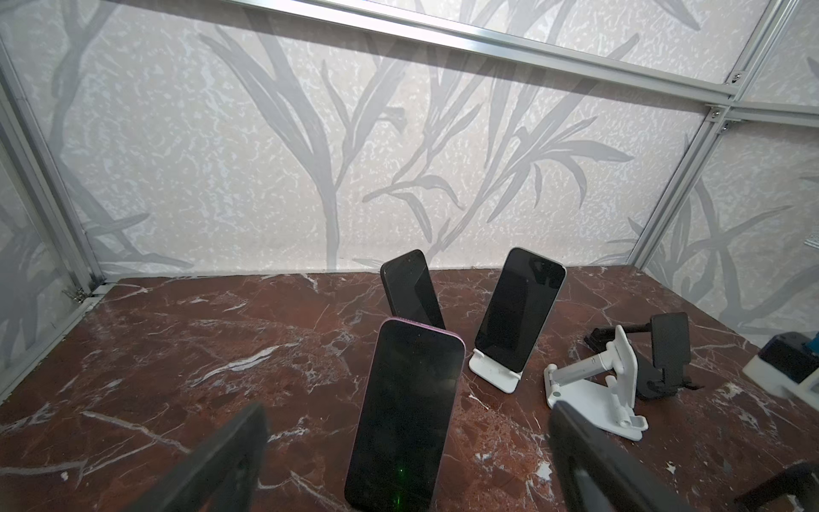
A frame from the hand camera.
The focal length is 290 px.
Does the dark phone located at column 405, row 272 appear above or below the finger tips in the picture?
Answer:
The dark phone located at column 405, row 272 appears above the finger tips in the picture.
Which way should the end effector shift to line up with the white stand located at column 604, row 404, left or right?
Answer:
Right, no doubt.
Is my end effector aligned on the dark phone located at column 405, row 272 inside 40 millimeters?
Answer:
no
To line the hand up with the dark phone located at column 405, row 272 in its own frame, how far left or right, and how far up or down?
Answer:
The sideways and vertical offset from the gripper's axis to the dark phone located at column 405, row 272 is 0.3 centimeters to the left and 7.8 centimeters down.
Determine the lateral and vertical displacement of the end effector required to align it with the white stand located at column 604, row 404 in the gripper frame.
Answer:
Move the gripper 25.9 centimeters to the right and 24.8 centimeters down.
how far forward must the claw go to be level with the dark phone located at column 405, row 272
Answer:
22.2 centimeters ahead.
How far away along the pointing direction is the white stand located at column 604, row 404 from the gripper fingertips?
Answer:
Estimated 19.2 centimeters.
